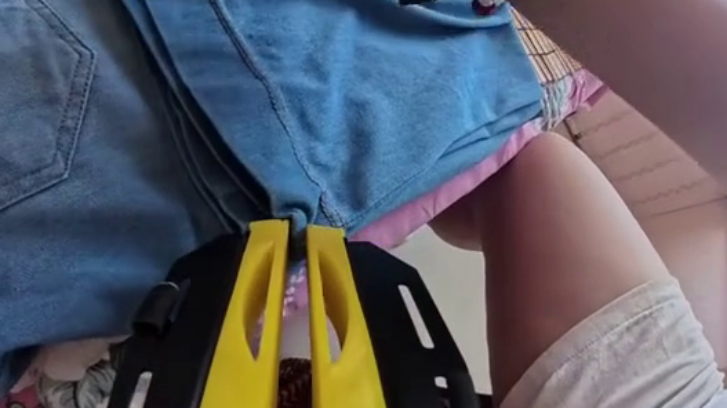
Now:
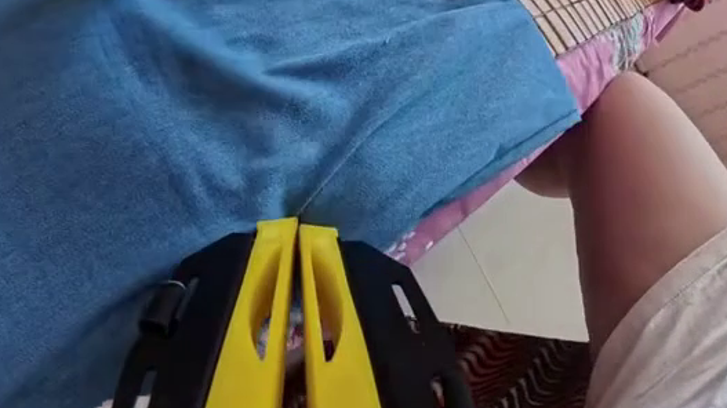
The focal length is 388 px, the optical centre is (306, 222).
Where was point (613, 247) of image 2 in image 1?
[519, 301]
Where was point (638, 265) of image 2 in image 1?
[544, 319]
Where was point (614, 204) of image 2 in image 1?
[523, 259]
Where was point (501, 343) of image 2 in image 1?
hidden
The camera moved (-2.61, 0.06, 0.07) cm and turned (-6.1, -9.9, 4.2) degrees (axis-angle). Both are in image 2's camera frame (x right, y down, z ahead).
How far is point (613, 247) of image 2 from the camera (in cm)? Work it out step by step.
In image 1: (519, 301)
Lens distortion: too large to triangulate
Depth by eye ≈ 29.1 cm
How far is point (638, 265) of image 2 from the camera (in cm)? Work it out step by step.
In image 1: (544, 319)
Lens distortion: too large to triangulate
Depth by eye ≈ 25.4 cm
